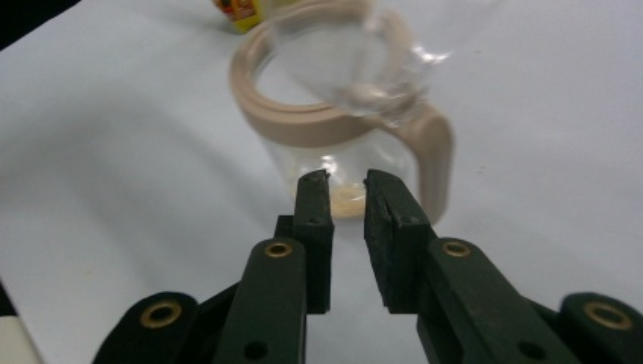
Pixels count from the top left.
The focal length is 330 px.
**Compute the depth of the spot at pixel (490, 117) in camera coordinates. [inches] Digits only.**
8.5

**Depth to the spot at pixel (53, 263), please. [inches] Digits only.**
9.1

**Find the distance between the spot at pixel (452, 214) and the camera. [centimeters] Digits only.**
18.7

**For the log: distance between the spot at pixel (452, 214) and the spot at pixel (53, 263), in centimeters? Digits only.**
26.9

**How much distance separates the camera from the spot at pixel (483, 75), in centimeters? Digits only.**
23.5

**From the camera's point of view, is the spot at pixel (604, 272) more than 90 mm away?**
yes

